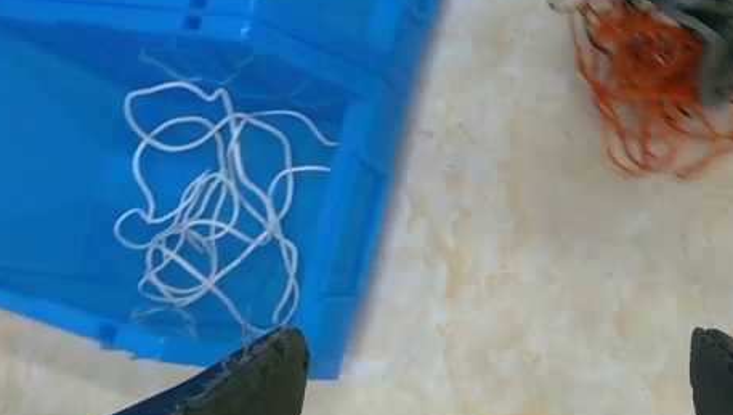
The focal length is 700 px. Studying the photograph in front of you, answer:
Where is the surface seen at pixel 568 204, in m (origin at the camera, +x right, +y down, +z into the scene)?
(0.103, -0.002, 0.344)

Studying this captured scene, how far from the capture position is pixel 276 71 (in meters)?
0.350

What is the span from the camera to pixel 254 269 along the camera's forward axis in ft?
1.373

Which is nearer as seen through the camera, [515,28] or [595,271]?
[595,271]

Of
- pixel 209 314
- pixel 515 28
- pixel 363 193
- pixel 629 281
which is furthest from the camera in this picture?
pixel 209 314

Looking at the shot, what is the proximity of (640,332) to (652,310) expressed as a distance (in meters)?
0.012

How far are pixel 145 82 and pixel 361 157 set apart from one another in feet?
0.562

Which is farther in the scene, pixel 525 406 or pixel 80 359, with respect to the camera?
pixel 80 359

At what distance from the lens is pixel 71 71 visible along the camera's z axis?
463 mm

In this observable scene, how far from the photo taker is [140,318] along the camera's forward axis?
0.349 m

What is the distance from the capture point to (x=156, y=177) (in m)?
0.472

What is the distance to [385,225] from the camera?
392 millimetres

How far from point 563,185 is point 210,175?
209 millimetres

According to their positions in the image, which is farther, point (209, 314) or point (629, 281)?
point (209, 314)

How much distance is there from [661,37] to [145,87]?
0.306 meters

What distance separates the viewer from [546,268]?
342mm

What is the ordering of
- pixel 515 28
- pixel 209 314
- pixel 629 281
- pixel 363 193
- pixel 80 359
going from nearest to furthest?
pixel 629 281, pixel 363 193, pixel 515 28, pixel 209 314, pixel 80 359

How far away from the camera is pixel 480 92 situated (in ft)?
1.252

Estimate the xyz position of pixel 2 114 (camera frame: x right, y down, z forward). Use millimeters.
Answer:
(-202, -51, 439)

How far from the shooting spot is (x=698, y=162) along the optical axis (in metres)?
0.316

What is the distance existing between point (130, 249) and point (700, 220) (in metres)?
0.346

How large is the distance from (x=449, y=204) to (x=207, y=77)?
148 mm

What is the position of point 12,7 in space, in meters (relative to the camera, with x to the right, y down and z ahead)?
(-0.174, -0.100, 0.394)
